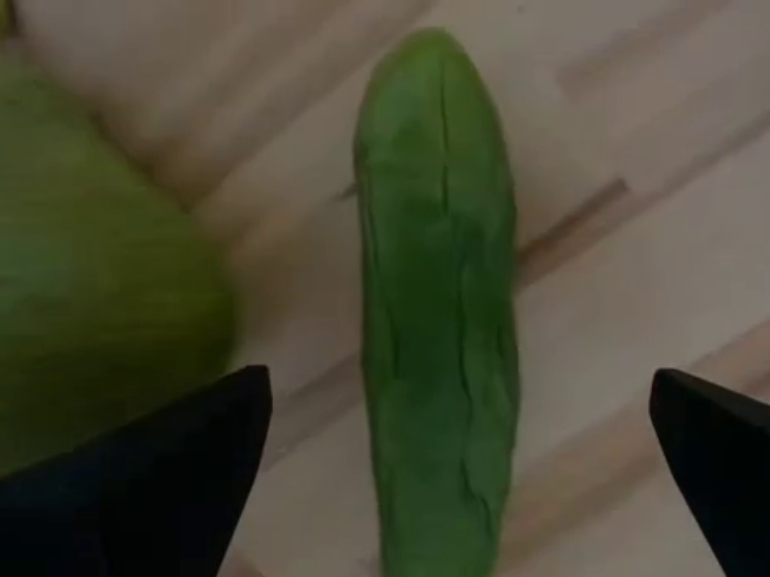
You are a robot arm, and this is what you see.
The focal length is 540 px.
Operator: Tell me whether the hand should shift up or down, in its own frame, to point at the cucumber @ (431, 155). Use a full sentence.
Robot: In the end effector's frame, pointing straight at the cucumber @ (431, 155) requires the gripper to move up.
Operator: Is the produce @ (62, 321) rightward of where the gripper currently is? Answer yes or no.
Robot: no
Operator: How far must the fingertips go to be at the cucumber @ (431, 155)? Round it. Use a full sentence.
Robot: The gap between the jaw tips and the cucumber @ (431, 155) is about 2 inches.
